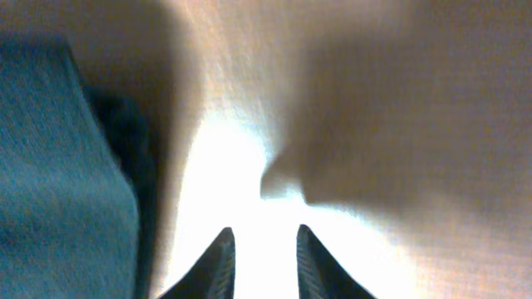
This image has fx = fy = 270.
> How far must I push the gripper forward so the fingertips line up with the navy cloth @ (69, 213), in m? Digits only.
0.034
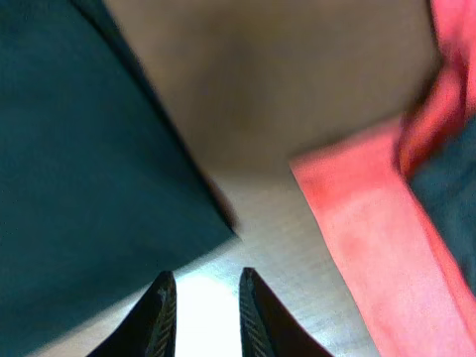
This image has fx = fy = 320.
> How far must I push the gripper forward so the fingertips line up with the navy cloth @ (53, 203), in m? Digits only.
0.080
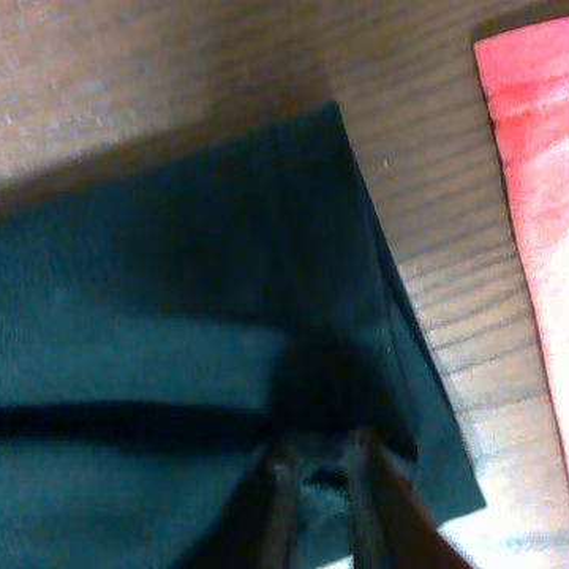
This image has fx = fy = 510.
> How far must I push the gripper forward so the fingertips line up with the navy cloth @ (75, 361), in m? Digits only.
0.041
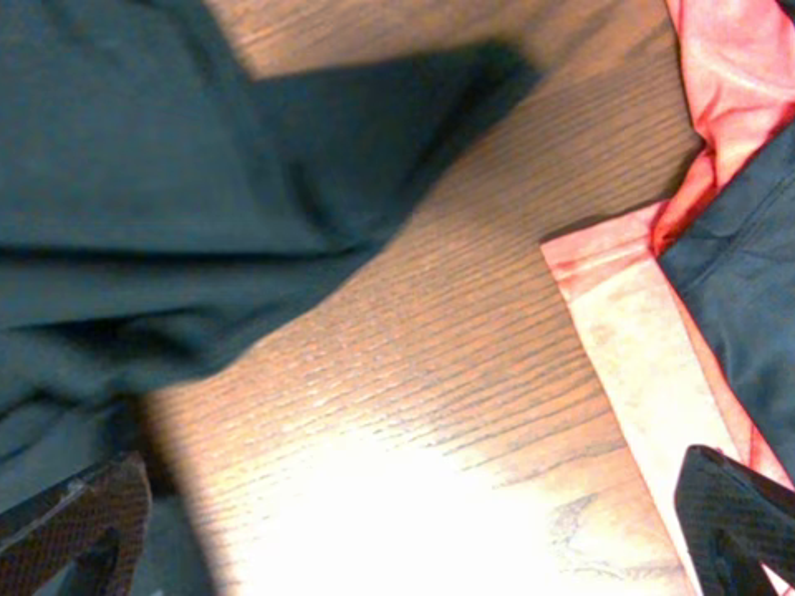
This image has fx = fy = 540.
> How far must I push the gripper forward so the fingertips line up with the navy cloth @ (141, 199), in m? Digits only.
0.194
